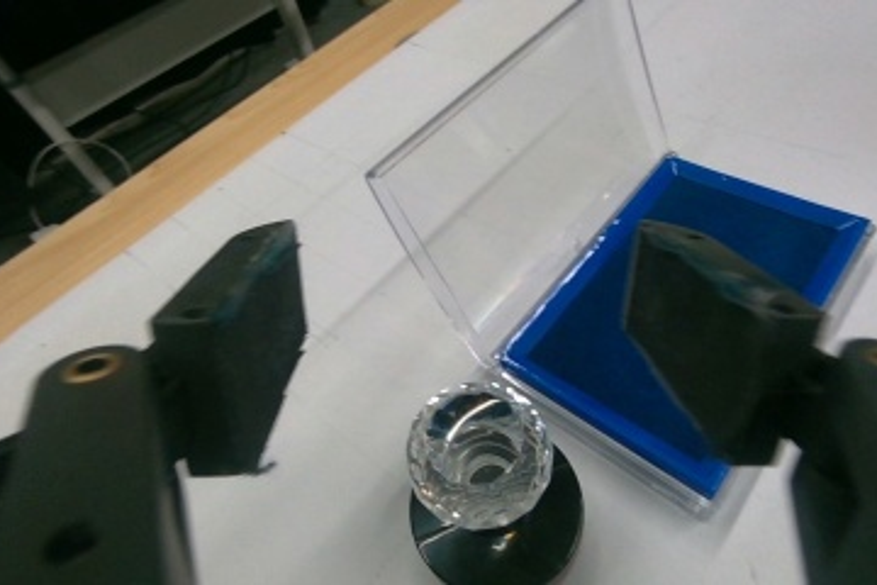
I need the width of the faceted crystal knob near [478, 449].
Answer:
3.2 cm
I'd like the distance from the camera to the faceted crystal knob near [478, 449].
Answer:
12.5 cm
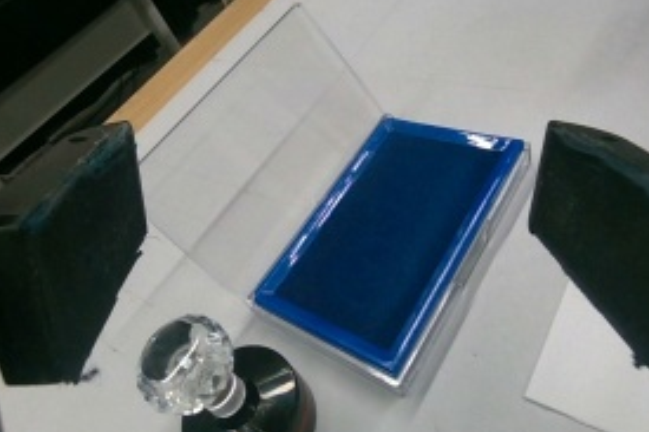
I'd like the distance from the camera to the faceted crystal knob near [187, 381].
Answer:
17.0 cm
